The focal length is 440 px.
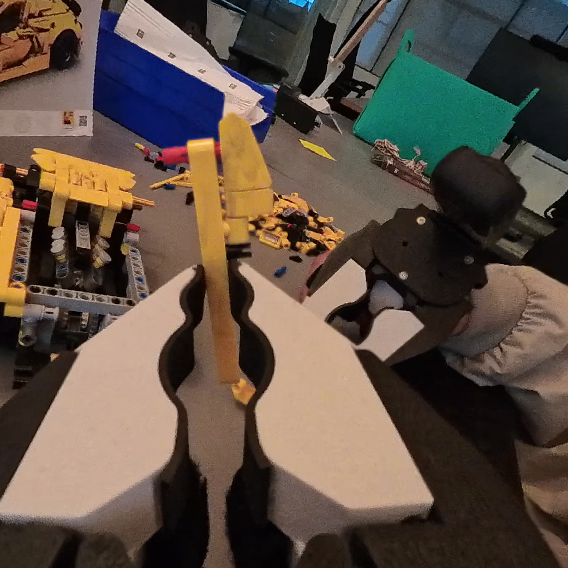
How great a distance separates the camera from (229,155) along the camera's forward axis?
0.131m

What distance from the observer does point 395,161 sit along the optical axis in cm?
129.5

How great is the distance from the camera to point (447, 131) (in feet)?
4.603

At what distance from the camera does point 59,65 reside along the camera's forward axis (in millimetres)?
447

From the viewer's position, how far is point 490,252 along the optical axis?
1.089m

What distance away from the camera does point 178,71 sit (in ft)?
1.755

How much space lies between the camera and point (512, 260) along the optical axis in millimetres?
1116

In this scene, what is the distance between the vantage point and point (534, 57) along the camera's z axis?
18.439 feet

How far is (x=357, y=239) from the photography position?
322mm
